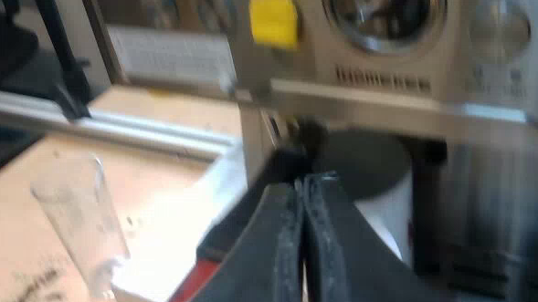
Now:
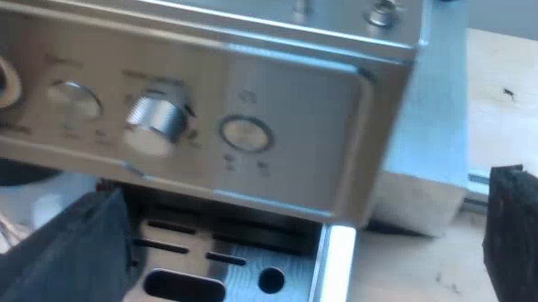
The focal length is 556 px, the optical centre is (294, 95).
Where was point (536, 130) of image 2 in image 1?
out of view
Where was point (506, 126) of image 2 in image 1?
out of view
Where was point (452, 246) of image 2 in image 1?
out of view
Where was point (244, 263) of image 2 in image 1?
out of view
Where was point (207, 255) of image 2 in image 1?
out of view
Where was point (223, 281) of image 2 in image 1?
out of view
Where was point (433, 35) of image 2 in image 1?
out of view
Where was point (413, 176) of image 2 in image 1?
out of view
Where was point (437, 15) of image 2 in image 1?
out of view
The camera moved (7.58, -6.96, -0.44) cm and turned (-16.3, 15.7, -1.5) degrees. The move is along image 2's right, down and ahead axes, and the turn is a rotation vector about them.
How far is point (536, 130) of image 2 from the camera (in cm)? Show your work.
Same point in image 1: out of view, so can't triangulate
Estimated depth ≈ 58.1 cm
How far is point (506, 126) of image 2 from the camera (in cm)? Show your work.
Same point in image 1: out of view, so can't triangulate
Estimated depth ≈ 58.1 cm
